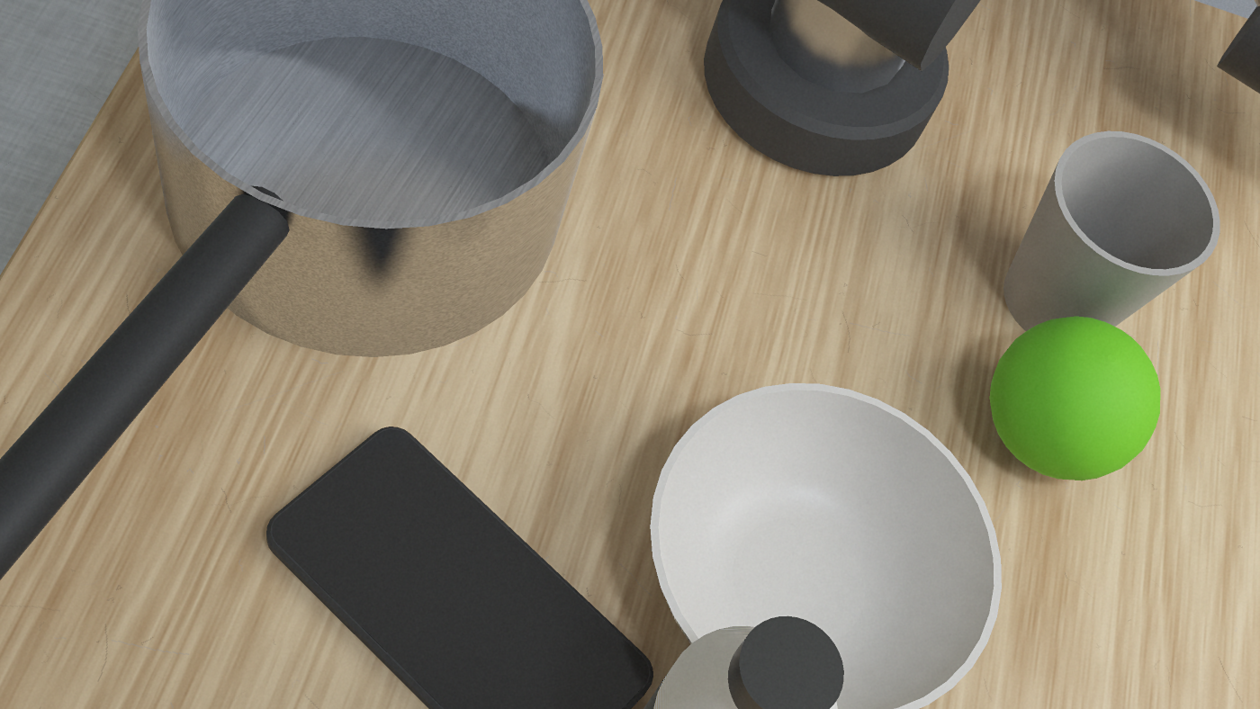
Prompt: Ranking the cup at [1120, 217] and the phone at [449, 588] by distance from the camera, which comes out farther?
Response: The cup.

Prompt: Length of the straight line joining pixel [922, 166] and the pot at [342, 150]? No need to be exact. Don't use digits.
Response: Ten inches.

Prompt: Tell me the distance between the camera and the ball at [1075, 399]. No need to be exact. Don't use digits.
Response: Twenty-three inches.

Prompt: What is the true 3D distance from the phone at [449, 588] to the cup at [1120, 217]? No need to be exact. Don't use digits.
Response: Thirteen inches.

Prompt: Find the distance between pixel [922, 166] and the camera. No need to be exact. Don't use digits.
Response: Twenty-eight inches.

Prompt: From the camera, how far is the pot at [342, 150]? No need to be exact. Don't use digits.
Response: Twenty-five inches.

